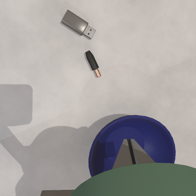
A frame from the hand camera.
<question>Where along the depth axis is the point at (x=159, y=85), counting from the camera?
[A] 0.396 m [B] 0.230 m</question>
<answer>B</answer>
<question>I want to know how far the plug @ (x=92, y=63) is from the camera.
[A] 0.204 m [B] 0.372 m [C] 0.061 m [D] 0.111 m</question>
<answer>A</answer>
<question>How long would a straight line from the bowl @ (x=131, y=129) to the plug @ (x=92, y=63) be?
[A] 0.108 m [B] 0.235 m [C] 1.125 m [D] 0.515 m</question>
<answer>A</answer>
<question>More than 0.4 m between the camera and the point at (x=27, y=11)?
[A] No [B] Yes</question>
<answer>A</answer>
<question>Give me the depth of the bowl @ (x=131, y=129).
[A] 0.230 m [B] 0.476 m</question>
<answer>A</answer>
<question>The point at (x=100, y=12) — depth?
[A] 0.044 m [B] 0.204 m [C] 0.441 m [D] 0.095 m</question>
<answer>B</answer>
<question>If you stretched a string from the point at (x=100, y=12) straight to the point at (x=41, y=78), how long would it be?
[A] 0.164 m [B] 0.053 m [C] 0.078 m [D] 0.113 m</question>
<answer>D</answer>
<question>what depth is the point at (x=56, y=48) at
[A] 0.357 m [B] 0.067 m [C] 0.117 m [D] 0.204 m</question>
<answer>D</answer>
